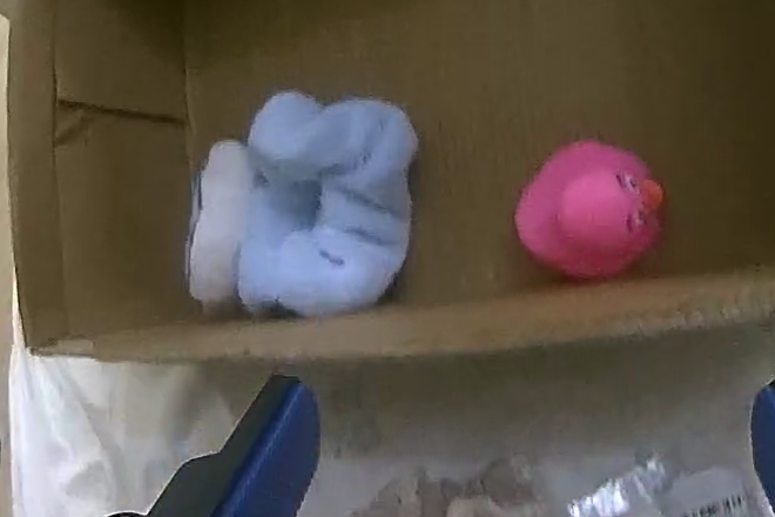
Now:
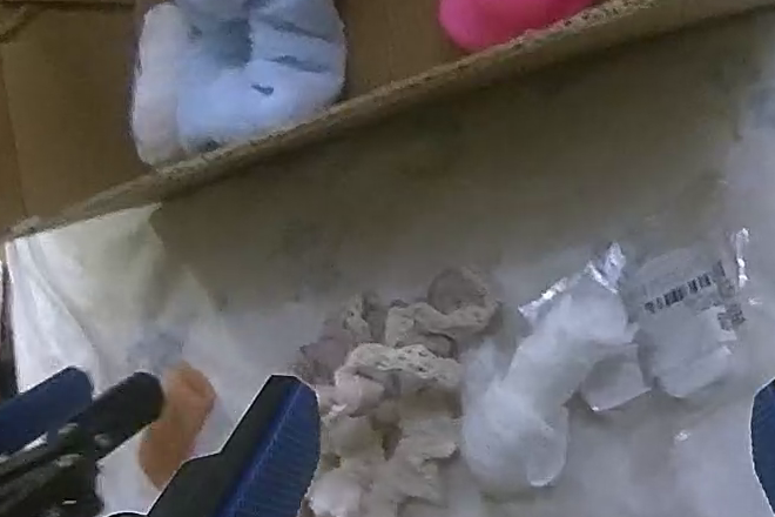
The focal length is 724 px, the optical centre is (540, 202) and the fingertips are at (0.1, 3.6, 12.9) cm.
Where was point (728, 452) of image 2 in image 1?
out of view
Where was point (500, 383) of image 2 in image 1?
out of view
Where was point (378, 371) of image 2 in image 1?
out of view
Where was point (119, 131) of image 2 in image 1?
[170, 260]
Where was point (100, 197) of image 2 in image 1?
[150, 336]
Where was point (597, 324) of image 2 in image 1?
out of view
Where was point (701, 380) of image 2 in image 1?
out of view
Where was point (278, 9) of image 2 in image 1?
[354, 182]
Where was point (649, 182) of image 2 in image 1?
[692, 403]
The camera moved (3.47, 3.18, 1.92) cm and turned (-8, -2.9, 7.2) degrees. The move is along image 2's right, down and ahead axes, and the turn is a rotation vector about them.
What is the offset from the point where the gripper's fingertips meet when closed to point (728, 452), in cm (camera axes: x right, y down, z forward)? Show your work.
Same point in image 1: out of view, so can't triangulate
Estimated depth ~ 17.7 cm
Right of the camera ~ 4.9 cm
Down from the camera ~ 6.6 cm
Offset = (right, down, depth) - fingertips = (4.9, 6.6, 17.7) - (0.1, 3.6, 12.9) = (4.8, 3.0, 4.8) cm
If I closed now, would that point be between the fingertips? no
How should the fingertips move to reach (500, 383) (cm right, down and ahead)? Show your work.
Same point in image 1: out of view, so can't triangulate
Estimated depth ~ 17.1 cm
Right of the camera = (x - centre x) * depth / focal length = (500 - 540) * 17.1 / 724 = -0.9 cm
Down from the camera = (y - centre y) * depth / focal length = (383 - 202) * 17.1 / 724 = 4.3 cm
Offset = (right, down, depth) - fingertips = (-0.9, 4.3, 17.1) - (0.1, 3.6, 12.9) = (-1.0, 0.7, 4.2) cm
If I closed now, would that point be between the fingertips? no
